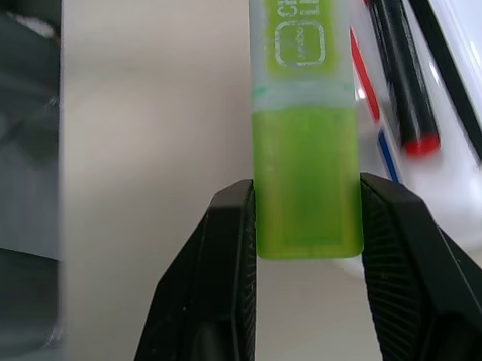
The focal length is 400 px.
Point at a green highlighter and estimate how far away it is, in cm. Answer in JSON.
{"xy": [304, 105], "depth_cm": 9.2}
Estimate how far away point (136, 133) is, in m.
0.20
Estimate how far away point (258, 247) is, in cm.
9.1
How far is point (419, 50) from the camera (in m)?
0.21
